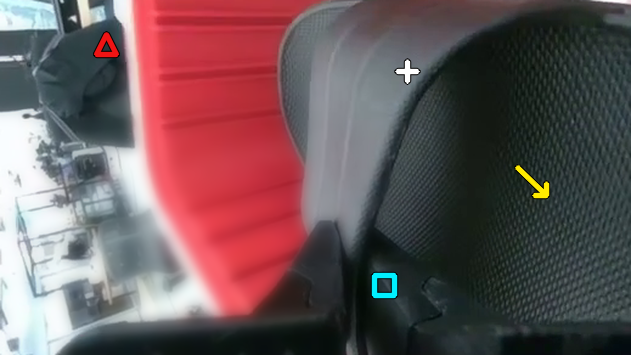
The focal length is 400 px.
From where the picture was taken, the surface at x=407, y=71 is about 0.082 m away.
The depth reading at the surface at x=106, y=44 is 1.713 m.
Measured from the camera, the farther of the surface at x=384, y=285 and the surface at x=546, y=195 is the surface at x=546, y=195.
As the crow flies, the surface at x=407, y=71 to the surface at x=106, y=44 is 1.968 m.
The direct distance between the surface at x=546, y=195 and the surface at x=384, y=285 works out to 0.069 m.
